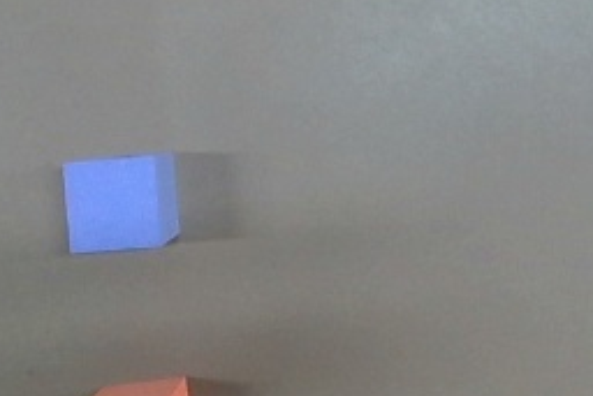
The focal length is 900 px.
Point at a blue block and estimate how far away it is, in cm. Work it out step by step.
Position in the image: (121, 198)
Endpoints: (118, 159), (125, 249)
Size in pixels = sqrt((125 - 118)^2 + (249 - 159)^2) = 90 px
True size: about 5.9 cm
Distance from the camera = focal length * true size / size in pixels = 900 * 5.9 / 90 = 59.0 cm
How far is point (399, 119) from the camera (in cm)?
64.0
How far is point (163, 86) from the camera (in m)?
0.638
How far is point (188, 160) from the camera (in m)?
0.641
